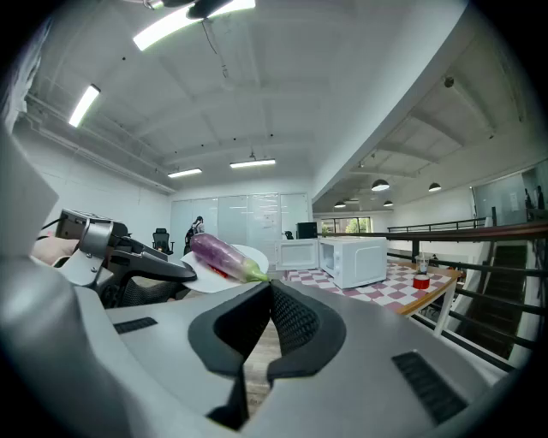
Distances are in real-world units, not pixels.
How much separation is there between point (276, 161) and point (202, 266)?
15.213 feet

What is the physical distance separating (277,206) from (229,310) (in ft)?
14.347

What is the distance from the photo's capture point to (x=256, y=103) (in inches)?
90.69

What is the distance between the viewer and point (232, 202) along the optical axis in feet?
14.961

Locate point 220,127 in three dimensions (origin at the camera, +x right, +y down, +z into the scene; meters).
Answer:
(-1.418, -2.437, 2.949)

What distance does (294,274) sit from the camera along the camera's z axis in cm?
91.4

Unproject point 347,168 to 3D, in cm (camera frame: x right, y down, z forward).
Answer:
(139.8, -92.2, 216.0)

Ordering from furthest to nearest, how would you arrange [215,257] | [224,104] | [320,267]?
[224,104], [320,267], [215,257]

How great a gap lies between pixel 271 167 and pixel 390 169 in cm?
437.1

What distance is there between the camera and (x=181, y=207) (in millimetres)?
4799

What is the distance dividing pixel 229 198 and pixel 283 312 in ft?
15.882

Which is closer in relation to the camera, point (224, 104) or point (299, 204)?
point (224, 104)

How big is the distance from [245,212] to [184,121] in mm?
3308

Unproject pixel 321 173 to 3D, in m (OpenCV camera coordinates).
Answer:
(1.317, -1.212, 3.286)

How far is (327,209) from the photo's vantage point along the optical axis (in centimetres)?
532.4

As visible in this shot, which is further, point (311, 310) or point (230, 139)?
point (230, 139)

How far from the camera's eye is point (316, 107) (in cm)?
234.0

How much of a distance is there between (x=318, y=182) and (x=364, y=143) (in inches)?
91.16

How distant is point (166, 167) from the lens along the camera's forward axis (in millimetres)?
4231

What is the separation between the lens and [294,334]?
0.069 metres

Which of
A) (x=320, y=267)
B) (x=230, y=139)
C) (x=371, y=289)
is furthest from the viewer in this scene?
(x=230, y=139)

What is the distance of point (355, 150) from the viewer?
1597 millimetres

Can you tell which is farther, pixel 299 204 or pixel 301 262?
pixel 299 204
